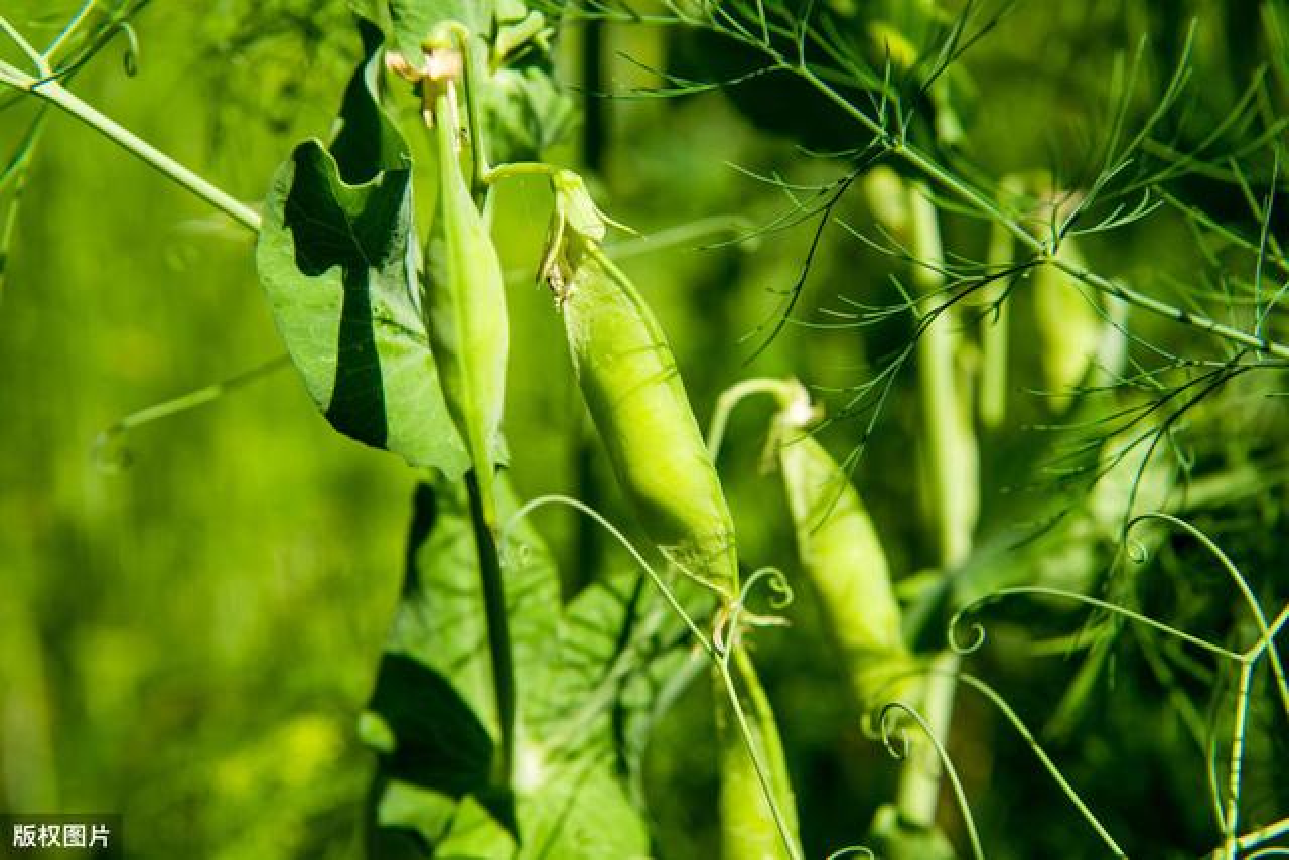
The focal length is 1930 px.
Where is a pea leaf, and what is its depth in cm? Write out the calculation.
Position in the image: (357, 282)
Endpoints: (365, 25), (385, 448)
Size in pixels = sqrt((385 - 365)**2 + (448 - 25)**2) = 423 px
Real size ~ 7.3 cm
Depth = focal length * real size / size in pixels = 1930 * 7.3 / 423 = 33.3 cm
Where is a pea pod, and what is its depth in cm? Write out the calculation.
Position in the image: (464, 303)
Endpoints: (448, 81), (488, 512)
Size in pixels = sqrt((488 - 448)**2 + (512 - 81)**2) = 433 px
Real size ~ 6.9 cm
Depth = focal length * real size / size in pixels = 1930 * 6.9 / 433 = 30.8 cm
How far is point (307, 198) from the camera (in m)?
0.323
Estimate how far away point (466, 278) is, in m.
0.305
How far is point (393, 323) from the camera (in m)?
0.339
